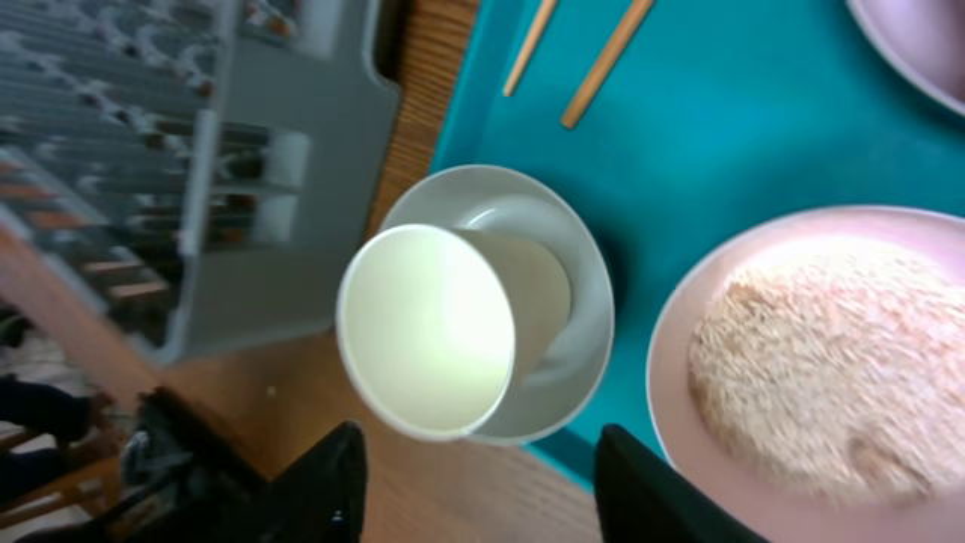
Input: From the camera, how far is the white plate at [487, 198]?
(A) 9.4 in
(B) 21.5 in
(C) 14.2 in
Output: (A) 9.4 in
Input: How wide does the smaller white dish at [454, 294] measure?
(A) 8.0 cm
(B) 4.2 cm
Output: (A) 8.0 cm
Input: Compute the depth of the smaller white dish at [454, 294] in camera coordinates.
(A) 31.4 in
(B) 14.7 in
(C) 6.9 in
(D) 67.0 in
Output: (C) 6.9 in
